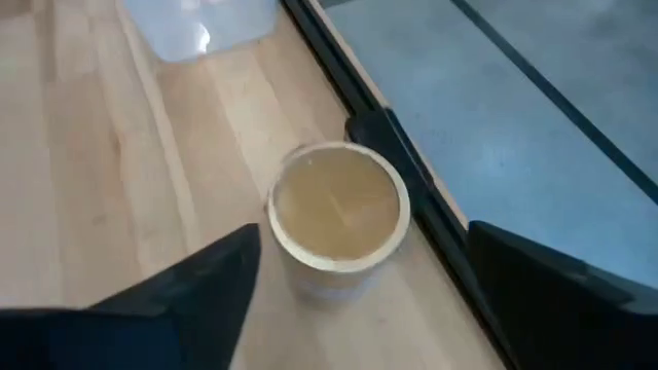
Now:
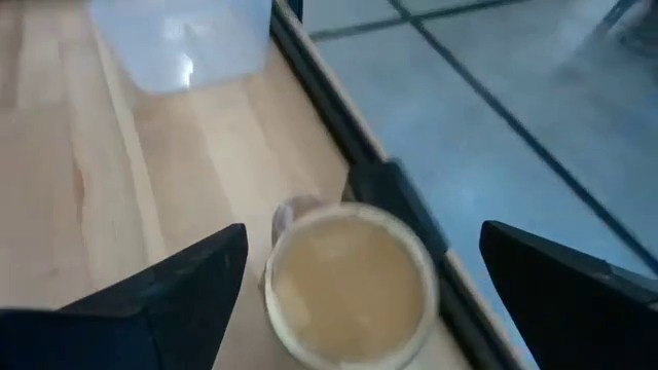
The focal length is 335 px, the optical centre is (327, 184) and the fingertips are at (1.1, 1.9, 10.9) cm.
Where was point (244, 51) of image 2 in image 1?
[254, 17]
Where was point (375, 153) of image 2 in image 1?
[375, 101]
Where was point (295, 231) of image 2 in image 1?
[294, 159]
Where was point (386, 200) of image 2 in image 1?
[377, 142]
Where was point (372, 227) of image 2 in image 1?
[358, 155]
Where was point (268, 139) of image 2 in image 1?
[278, 97]
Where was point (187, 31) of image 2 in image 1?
[202, 1]
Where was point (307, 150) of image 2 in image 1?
[314, 104]
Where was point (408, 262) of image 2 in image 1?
[385, 178]
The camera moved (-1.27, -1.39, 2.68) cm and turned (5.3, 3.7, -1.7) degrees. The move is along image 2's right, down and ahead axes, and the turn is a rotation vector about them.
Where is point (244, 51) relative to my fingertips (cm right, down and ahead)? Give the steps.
Match in image 1: (254, 17)
Lens distortion: small
Corrected for the turn = (254, 17) rotated by (-5.3, -3.7, 1.7) degrees = (239, 50)
Shift in x = 239 - 244 = -5 px, too small to triangulate
Depth: about 29.5 cm
Right of the camera = (x - centre x) * depth / focal length = (244 - 327) * 29.5 / 335 = -7.3 cm
Down from the camera = (y - centre y) * depth / focal length = (51 - 184) * 29.5 / 335 = -11.7 cm
Offset = (right, down, depth) - fingertips = (-7.3, -11.7, 29.5) - (1.1, 1.9, 10.9) = (-8.4, -13.6, 18.6) cm
Between the fingers? no
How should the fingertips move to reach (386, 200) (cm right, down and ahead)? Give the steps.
Match in image 1: (377, 142)
Lens distortion: small
Corrected for the turn = (377, 142) rotated by (-5.3, -3.7, 1.7) degrees = (356, 175)
Shift in x = 356 - 386 = -30 px
Pixels from centre = 356 - 327 = 29 px
Depth = (focal length * move right - pixels from centre * move ahead) / shift = (335 * (-1.27) - 29 * 2.68) / (-30) = (-425.45 - 77.72) / (-30) = -503.17 / (-30) = 16.8 cm
Right of the camera = (x - centre x) * depth / focal length = (386 - 327) * 16.8 / 335 = 3.0 cm
Down from the camera = (y - centre y) * depth / focal length = (200 - 184) * 16.8 / 335 = 0.8 cm
Offset = (right, down, depth) - fingertips = (3.0, 0.8, 16.8) - (1.1, 1.9, 10.9) = (1.9, -1.1, 5.9) cm
Between the fingers? no
